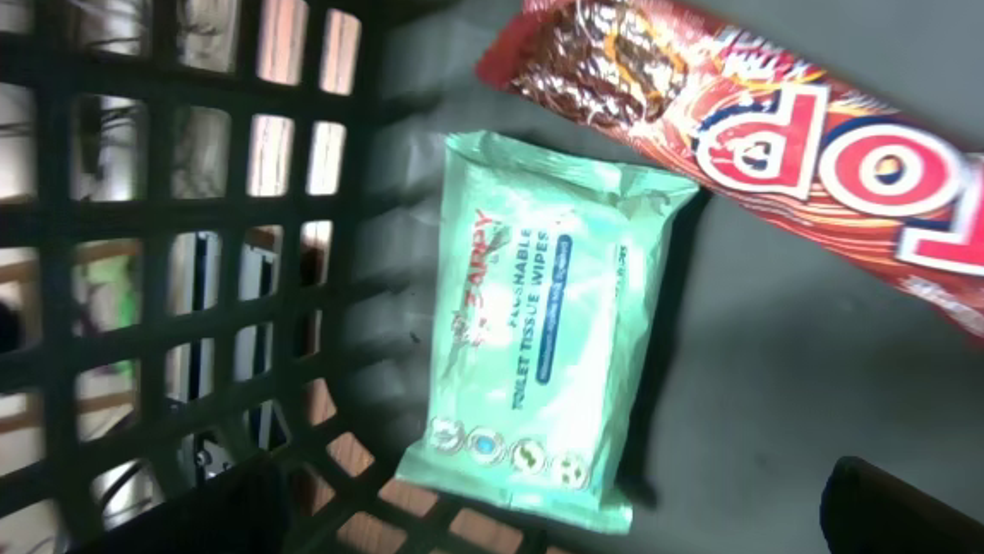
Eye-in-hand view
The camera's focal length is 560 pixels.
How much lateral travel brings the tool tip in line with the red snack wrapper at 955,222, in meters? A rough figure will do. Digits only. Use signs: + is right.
0.11
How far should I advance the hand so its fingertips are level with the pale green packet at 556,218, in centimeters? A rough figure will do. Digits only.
10
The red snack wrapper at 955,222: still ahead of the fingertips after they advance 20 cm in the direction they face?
no
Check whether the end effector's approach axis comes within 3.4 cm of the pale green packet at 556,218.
yes
